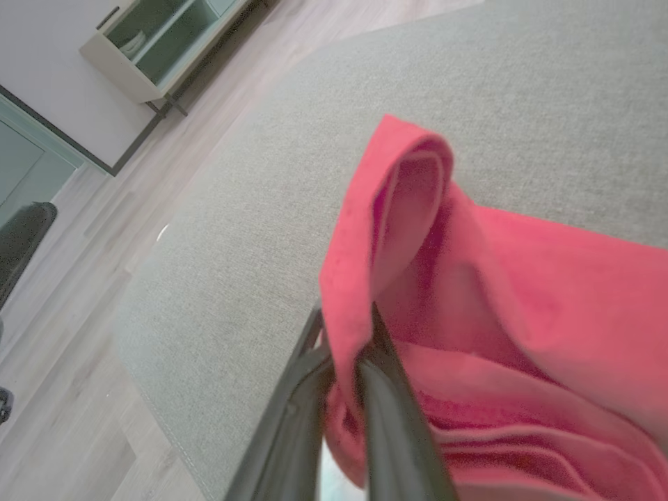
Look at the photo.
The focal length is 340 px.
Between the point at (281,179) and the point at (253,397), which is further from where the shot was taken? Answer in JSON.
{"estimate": "point at (281,179)"}
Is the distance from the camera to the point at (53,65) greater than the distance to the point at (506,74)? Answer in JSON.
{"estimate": true}
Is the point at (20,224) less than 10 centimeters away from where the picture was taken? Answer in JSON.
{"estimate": false}
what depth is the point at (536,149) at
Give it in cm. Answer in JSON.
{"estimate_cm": 20.0}
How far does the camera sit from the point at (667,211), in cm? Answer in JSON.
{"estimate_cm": 14.3}
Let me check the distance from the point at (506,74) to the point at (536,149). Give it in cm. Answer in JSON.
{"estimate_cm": 8.9}
